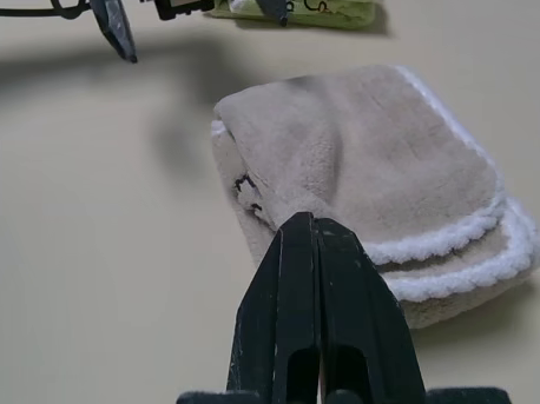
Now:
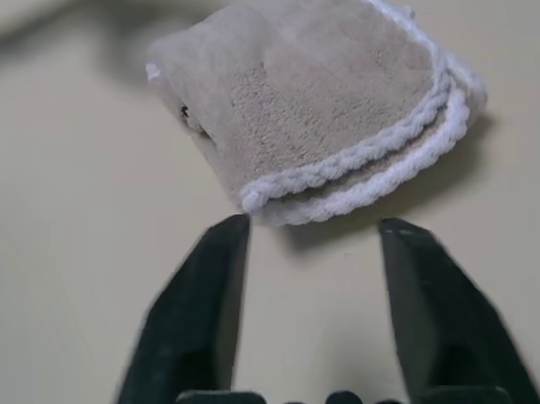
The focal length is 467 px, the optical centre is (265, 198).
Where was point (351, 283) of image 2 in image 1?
out of view
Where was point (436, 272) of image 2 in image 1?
on the gripper
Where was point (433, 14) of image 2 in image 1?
[497, 163]
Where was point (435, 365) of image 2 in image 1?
on the gripper
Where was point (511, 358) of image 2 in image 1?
on the gripper
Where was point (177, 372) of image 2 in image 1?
on the gripper
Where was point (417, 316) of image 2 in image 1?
on the gripper
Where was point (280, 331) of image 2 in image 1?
out of view
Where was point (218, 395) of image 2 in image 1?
on the gripper
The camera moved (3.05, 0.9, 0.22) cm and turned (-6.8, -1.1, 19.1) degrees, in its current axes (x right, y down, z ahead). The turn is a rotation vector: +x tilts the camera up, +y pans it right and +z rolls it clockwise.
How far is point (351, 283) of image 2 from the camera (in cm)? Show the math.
In image 1: out of view, so can't triangulate
Depth by eye ≈ 18.8 cm
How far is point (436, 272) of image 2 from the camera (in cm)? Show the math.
In image 1: it moves with the camera, so can't triangulate
Depth by eye ≈ 9.5 cm
